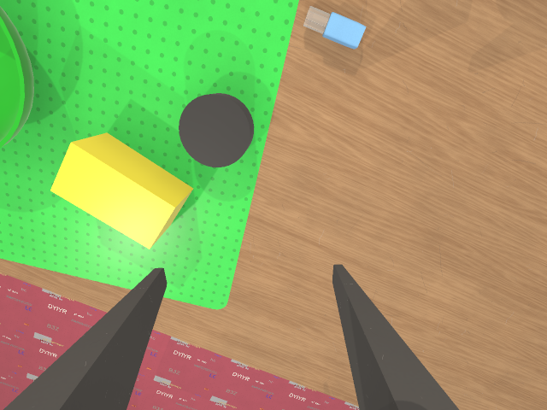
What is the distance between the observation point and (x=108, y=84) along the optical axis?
9.45 inches

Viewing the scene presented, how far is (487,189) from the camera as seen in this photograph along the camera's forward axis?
25.3 cm

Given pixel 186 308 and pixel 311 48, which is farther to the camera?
pixel 186 308

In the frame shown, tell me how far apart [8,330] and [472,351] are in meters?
1.865

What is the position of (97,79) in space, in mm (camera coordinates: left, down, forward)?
(137, -98, 239)

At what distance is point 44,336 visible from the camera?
4.685 ft

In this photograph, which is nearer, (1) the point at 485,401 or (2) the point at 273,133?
(2) the point at 273,133

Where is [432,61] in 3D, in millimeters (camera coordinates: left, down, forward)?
(-115, -104, 221)

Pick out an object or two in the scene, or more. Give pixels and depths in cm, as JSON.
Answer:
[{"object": "plug", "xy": [335, 27], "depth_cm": 20.5}, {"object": "cap", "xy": [216, 129], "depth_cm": 22.4}, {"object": "block", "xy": [120, 188], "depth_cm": 22.4}]

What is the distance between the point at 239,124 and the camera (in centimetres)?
22.1

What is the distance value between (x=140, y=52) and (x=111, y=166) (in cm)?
8.9

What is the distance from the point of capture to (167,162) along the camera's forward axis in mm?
261

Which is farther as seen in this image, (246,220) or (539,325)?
(539,325)

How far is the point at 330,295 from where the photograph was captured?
0.301m

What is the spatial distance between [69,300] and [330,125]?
1518mm

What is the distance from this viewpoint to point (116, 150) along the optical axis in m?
0.241

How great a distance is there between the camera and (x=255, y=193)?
0.875 ft

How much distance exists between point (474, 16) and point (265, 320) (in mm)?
309
